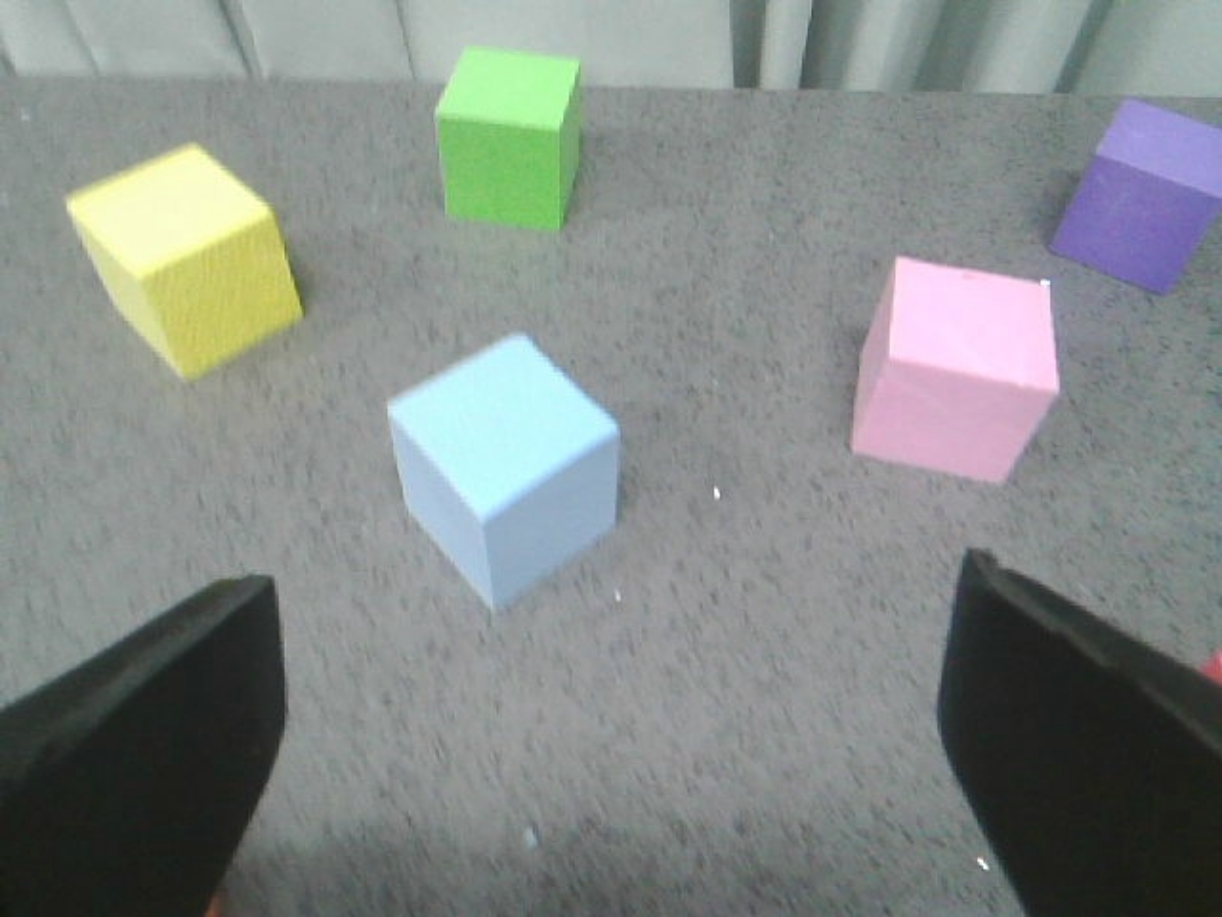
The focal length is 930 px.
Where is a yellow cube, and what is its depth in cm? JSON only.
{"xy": [184, 258], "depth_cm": 37.2}
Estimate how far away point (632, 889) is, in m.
0.29
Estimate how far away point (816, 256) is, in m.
0.48
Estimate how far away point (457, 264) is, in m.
0.46
